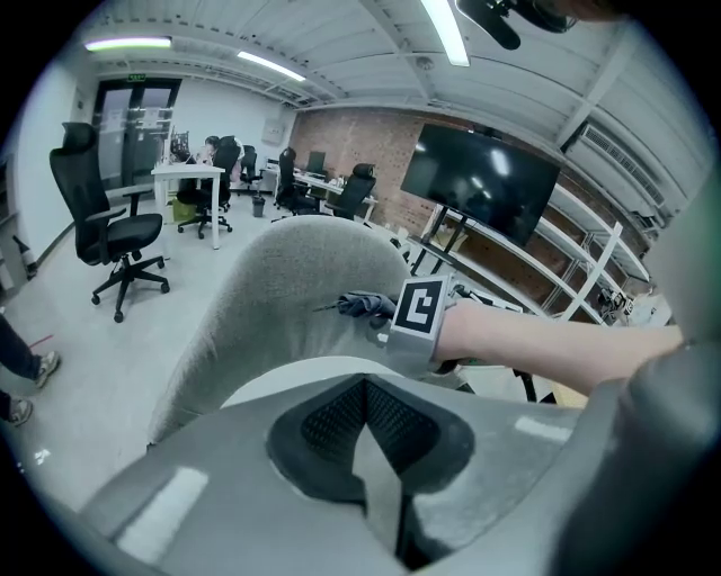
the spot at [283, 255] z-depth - 21 cm
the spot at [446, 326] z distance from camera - 12 cm
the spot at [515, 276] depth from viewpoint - 174 cm
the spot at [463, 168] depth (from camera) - 106 cm
